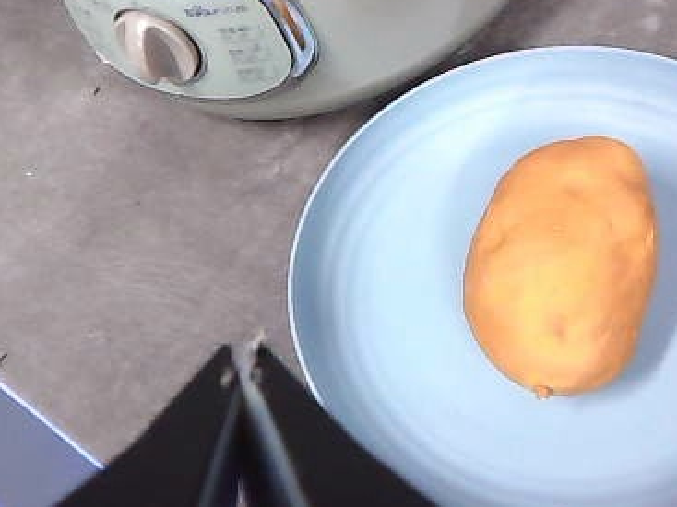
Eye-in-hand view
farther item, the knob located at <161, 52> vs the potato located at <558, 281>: The knob.
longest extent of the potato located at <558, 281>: 91 mm.
